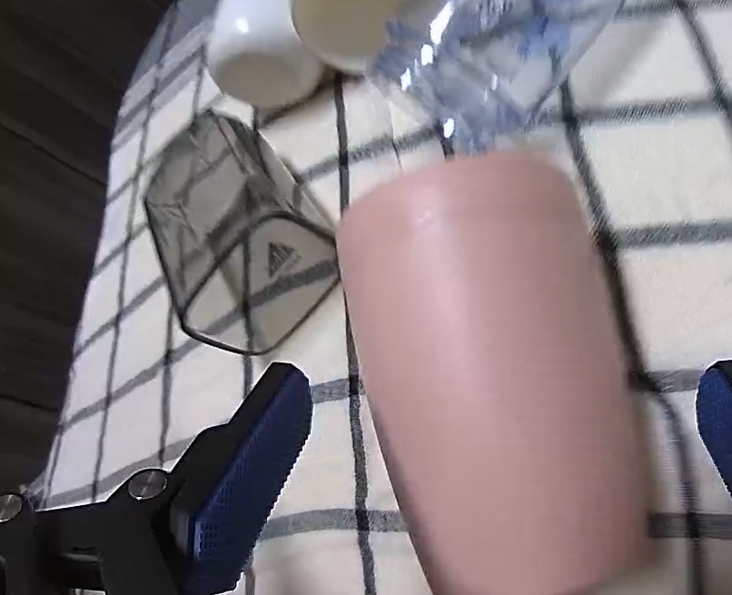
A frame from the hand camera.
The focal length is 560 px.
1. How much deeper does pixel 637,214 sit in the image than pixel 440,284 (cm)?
Approximately 3.5 cm.
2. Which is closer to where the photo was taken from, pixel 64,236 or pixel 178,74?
Pixel 178,74.
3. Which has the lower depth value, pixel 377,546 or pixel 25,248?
Pixel 377,546.
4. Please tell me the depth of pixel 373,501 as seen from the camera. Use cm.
Approximately 19.8 cm.
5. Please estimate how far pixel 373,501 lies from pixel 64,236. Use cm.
Approximately 85.2 cm.
